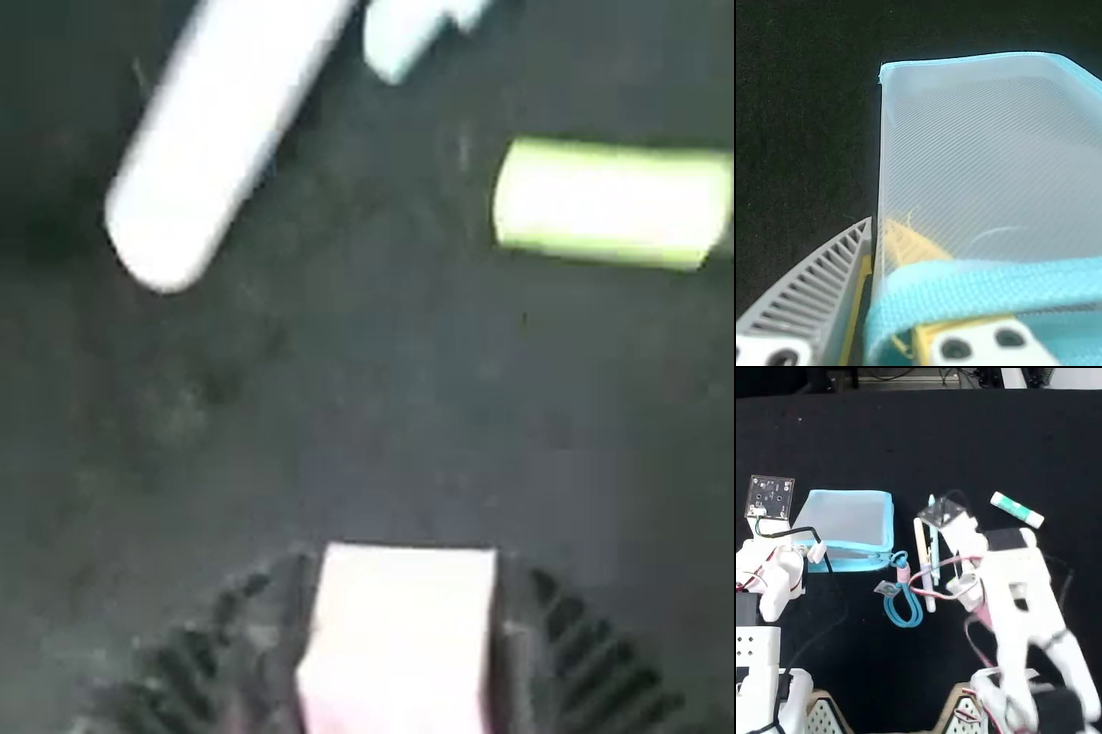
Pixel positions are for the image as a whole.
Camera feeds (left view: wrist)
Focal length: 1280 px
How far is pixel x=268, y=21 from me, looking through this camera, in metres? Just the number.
0.146
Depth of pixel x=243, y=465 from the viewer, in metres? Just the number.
0.174
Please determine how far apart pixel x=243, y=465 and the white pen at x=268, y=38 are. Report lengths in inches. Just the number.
2.2
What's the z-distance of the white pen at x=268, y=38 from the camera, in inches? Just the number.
5.8
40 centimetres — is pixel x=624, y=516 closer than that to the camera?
yes
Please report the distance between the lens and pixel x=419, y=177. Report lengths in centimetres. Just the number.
15.7
